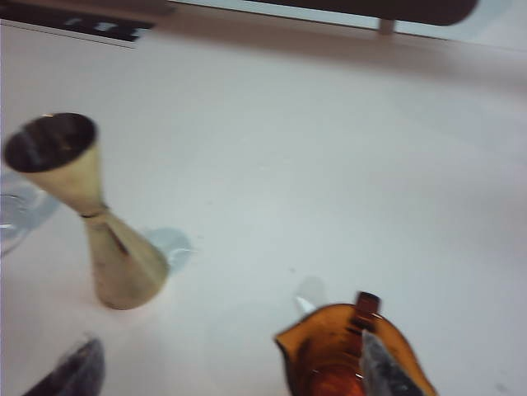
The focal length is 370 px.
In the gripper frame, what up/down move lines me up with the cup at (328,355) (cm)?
Down: 8.4 cm
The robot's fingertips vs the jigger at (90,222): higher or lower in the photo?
Lower
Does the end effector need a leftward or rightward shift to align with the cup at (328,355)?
Right
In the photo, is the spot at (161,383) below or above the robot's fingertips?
Below
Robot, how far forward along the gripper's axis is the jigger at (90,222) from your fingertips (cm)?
About 11.3 cm
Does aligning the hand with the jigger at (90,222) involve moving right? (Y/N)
N
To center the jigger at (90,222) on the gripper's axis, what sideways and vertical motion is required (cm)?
Left: 9.6 cm; down: 4.4 cm
